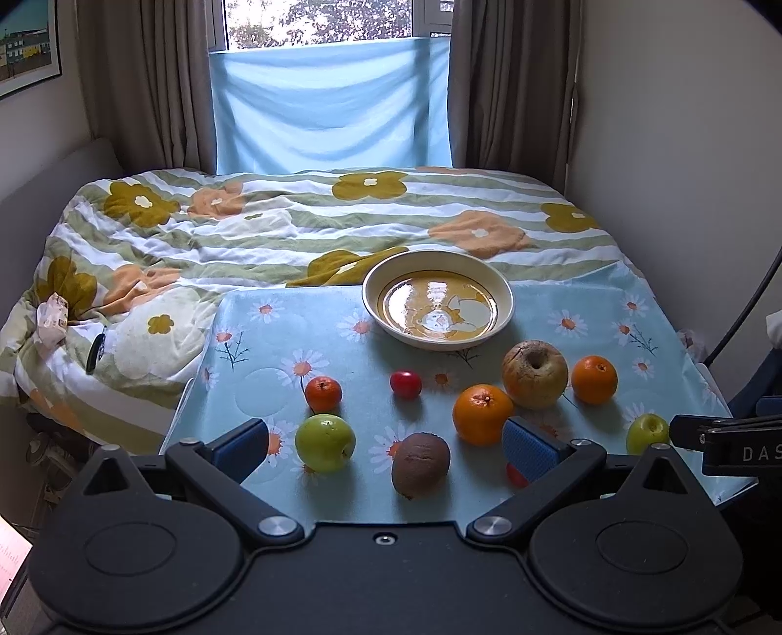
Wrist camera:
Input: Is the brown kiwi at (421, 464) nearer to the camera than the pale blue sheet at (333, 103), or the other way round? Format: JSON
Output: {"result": "brown kiwi"}
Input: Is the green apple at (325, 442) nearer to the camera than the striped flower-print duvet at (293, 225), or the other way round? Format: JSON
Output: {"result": "green apple"}
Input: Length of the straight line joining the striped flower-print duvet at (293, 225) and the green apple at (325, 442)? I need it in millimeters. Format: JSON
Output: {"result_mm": 893}
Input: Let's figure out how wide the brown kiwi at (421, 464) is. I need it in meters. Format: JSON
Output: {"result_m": 0.049}
